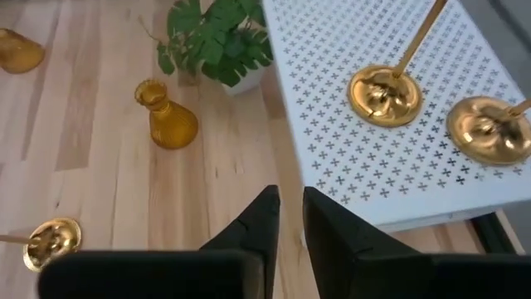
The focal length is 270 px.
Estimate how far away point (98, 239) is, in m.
0.336
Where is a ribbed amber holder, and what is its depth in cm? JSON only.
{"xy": [174, 125], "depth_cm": 37.2}
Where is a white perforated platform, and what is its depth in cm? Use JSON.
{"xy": [395, 173], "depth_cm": 22.1}
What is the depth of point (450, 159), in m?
0.225
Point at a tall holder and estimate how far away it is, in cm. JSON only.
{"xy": [384, 90], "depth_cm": 24.3}
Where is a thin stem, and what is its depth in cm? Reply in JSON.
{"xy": [402, 63], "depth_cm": 22.2}
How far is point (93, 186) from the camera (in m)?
0.365
